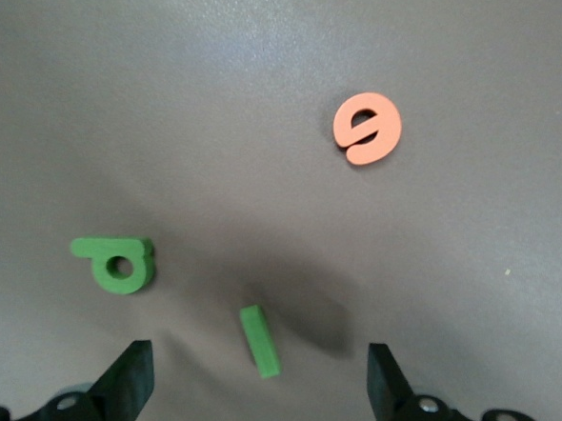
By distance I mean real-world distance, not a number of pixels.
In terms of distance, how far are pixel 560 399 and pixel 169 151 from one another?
20.0cm

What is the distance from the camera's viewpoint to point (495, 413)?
0.10 meters

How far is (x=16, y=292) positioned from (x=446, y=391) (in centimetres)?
19.9

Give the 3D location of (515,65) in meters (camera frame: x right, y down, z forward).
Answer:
(0.091, -0.056, 0.140)

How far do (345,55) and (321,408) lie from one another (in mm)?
152

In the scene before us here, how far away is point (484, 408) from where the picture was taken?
15.9 cm

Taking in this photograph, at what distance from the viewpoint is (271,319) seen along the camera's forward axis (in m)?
0.16

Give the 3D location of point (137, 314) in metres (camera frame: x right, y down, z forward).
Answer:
(-0.064, 0.047, 0.165)

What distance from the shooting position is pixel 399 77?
0.473ft

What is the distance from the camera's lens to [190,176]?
0.15 meters

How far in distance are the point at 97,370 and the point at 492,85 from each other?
0.691 feet

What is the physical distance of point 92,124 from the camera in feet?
0.51

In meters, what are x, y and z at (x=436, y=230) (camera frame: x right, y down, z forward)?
(0.064, 0.009, 0.151)

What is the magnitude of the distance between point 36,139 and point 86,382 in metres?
0.11

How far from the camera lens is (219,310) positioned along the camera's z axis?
0.532 ft

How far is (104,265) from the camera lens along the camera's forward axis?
0.509ft

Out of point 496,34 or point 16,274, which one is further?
point 16,274

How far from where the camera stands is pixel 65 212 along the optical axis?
0.530 feet

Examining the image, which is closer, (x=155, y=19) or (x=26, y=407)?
(x=155, y=19)

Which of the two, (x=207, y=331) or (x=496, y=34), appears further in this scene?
(x=207, y=331)

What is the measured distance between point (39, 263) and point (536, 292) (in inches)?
8.53
